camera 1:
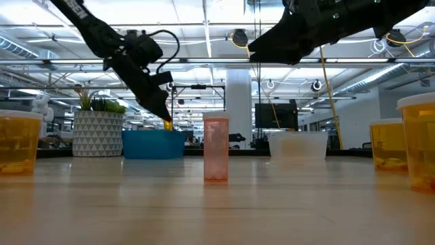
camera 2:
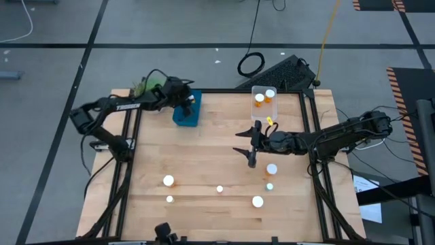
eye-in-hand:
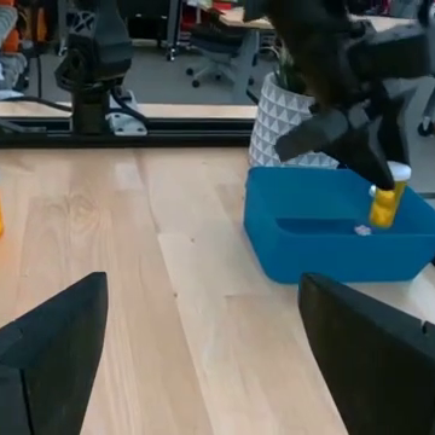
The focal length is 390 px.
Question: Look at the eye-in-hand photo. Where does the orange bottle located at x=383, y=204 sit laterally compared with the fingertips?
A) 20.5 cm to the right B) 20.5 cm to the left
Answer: A

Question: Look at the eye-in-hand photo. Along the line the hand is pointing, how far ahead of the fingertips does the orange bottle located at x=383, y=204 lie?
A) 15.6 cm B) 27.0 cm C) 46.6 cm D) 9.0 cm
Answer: B

